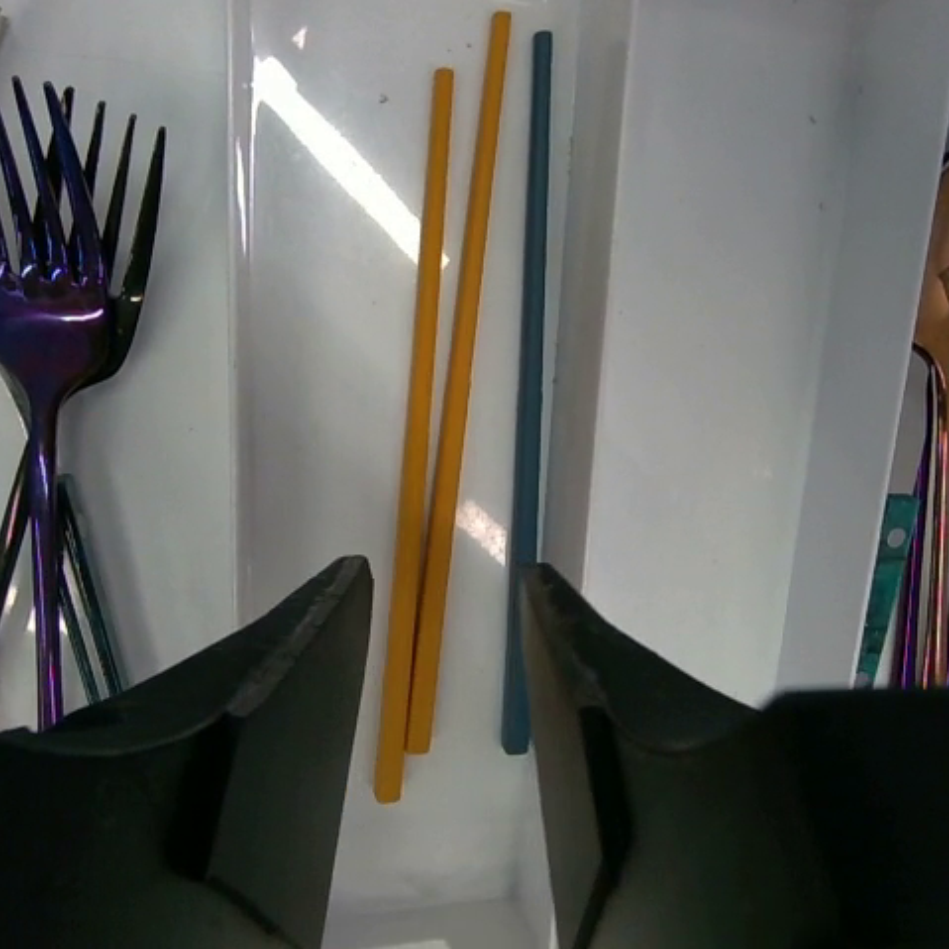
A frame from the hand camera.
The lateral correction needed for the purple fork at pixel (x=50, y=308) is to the left.
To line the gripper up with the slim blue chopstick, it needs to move 19 mm right.
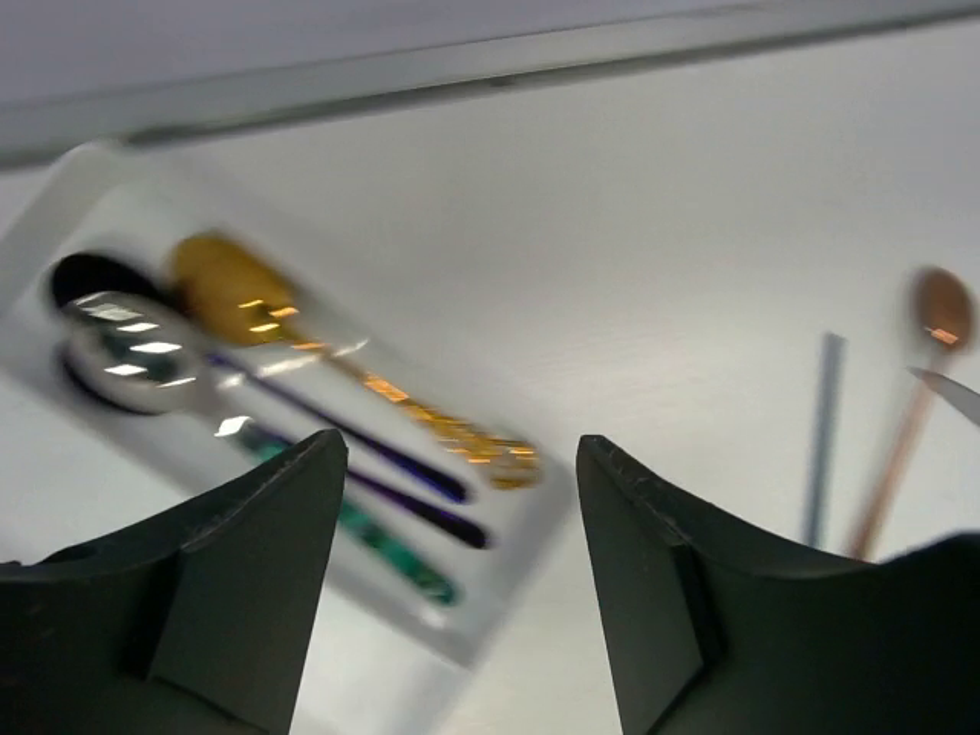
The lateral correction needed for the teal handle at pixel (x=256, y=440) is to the left.
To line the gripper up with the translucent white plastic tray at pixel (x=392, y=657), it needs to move 39 mm left.
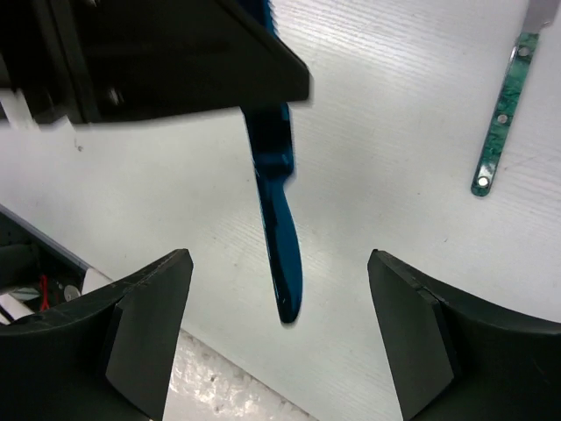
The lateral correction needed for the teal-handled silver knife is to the right.
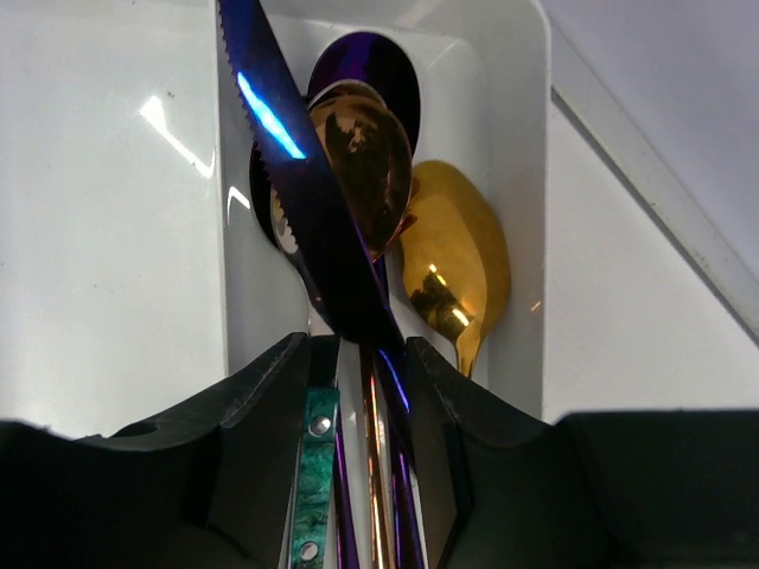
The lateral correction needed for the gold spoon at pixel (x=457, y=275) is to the right.
